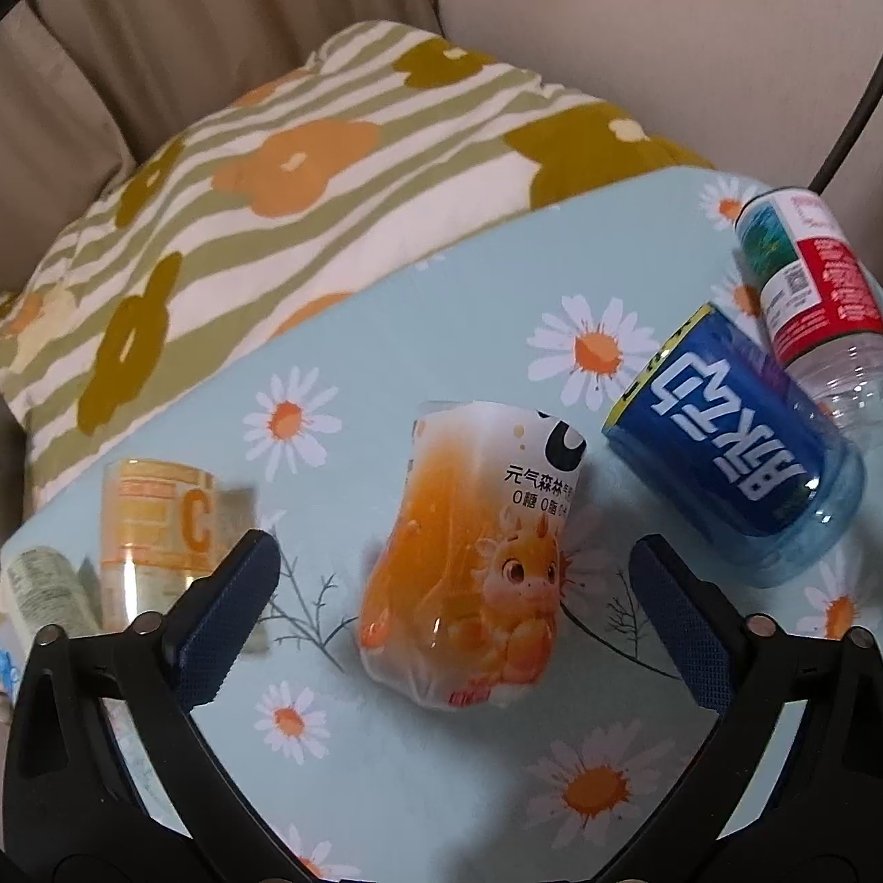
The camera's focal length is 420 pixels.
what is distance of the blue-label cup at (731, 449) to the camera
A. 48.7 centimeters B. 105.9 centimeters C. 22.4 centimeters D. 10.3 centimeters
D.
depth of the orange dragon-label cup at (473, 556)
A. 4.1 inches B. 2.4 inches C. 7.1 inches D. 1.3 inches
A.
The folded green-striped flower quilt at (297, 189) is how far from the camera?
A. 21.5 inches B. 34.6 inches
A.
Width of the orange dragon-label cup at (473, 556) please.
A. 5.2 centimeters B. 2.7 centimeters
A.
